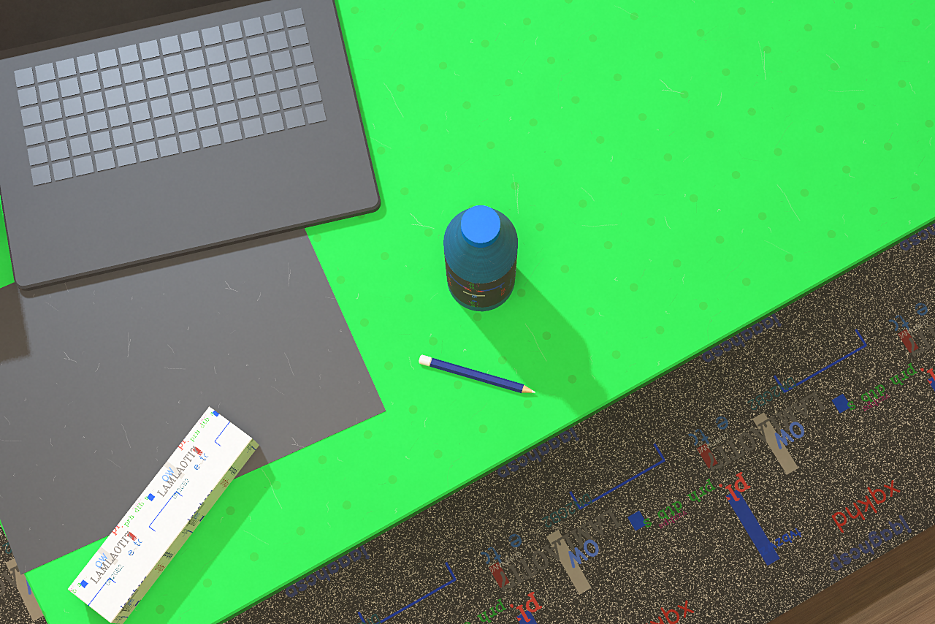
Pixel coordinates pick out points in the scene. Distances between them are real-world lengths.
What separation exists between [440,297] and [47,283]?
0.340 m

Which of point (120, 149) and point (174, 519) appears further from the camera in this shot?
point (120, 149)

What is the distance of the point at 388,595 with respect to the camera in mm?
1964

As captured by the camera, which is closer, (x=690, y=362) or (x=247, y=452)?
(x=247, y=452)

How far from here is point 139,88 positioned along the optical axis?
1.262 m

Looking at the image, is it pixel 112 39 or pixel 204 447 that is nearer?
pixel 204 447

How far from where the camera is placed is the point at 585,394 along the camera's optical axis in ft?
3.956

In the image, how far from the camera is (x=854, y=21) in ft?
4.212

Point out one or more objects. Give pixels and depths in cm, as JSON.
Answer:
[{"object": "bottle", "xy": [481, 258], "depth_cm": 109.9}, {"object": "pencil", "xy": [474, 375], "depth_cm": 120.3}]

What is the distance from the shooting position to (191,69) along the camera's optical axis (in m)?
1.266

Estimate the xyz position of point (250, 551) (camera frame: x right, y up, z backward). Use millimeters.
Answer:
(-181, -199, -1178)

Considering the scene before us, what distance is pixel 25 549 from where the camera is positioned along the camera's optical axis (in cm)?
117.9

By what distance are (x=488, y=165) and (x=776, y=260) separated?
0.266 m

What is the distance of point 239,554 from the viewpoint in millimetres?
1177

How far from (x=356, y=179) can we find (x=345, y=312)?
118 millimetres

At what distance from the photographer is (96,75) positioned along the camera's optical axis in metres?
1.265

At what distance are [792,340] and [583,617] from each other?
0.498 metres

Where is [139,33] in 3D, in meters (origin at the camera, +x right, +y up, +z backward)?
(-0.296, 0.251, -1.275)
